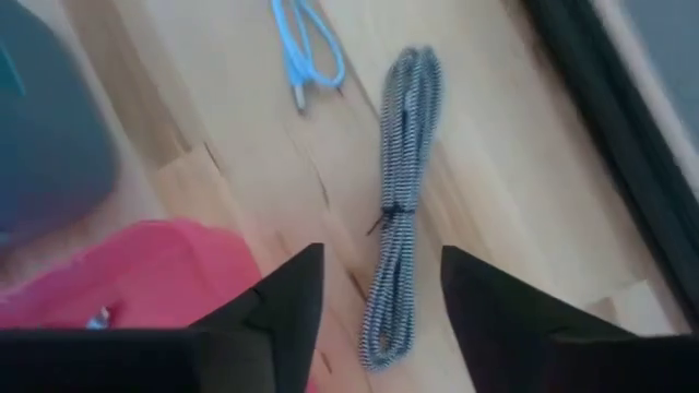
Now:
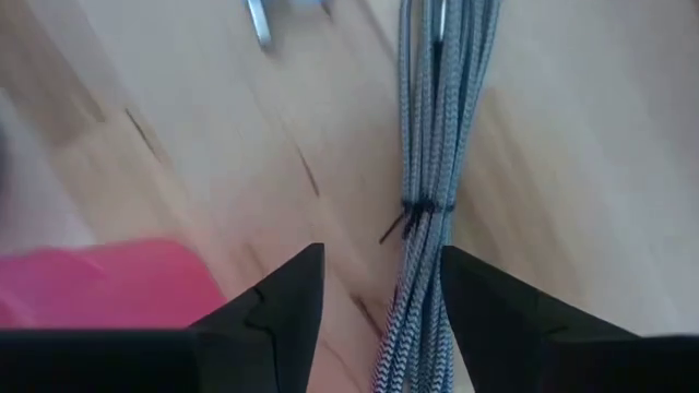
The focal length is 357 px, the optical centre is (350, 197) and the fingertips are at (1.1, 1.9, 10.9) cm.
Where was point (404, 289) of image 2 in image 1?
[381, 267]
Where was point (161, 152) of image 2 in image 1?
[225, 171]
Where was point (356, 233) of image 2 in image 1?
[351, 228]
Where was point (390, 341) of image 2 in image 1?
[370, 307]
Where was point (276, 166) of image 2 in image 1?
[302, 183]
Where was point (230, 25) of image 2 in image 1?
[279, 96]
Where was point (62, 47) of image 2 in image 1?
[166, 101]
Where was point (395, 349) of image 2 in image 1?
[373, 313]
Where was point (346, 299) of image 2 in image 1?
[343, 275]
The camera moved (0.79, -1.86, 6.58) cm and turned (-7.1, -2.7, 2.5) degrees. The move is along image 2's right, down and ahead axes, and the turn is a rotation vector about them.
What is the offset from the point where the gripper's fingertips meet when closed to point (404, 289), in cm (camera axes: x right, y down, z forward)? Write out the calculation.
In image 1: (381, 267)
Lens distortion: small
With the camera's turn undone = (381, 267) rotated by (7.1, 2.7, -2.5) degrees = (399, 220)
Disparity in y = 220 − 289 = -69 px
Pixels from centre = 220 − 197 = 23 px
Depth = (focal length × move down − pixels from centre × move ahead) ÷ disparity = (357 × (-1.86) − 23 × 6.58) ÷ (-69) = (-664.02 − 151.34) ÷ (-69) = -815.36 ÷ (-69) = 11.8 cm
Right of the camera = (x − centre x) × depth ÷ focal length = (404 − 350) × 11.8 ÷ 357 = 1.8 cm
Down from the camera = (y − centre y) × depth ÷ focal length = (289 − 197) × 11.8 ÷ 357 = 3.0 cm
From the fingertips = (right, down, depth) − fingertips = (1.8, 3.0, 11.8) − (1.1, 1.9, 10.9) = (0.7, 1.1, 0.9) cm
Would closing now pinch that exact spot? maybe
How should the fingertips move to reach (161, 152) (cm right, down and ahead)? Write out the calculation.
In image 1: (225, 171)
Lens distortion: small
With the camera's turn undone = (225, 171) rotated by (7.1, 2.7, -2.5) degrees = (240, 132)
Disparity in x = 240 − 161 = 79 px
Pixels from centre = 240 − 350 = -110 px
Depth = (focal length × move right − pixels from centre × move ahead) ÷ disparity = (357 × 0.79 − (-110) × 6.58) ÷ 79 = (282.03 − (-723.8)) ÷ 79 = 1005.83 ÷ 79 = 12.7 cm
Right of the camera = (x − centre x) × depth ÷ focal length = (161 − 350) × 12.7 ÷ 357 = -6.7 cm
Down from the camera = (y − centre y) × depth ÷ focal length = (152 − 197) × 12.7 ÷ 357 = -1.6 cm
From the fingertips = (right, down, depth) − fingertips = (-6.7, -1.6, 12.7) − (1.1, 1.9, 10.9) = (-7.8, -3.5, 1.8) cm
Would closing now pinch that exact spot? no
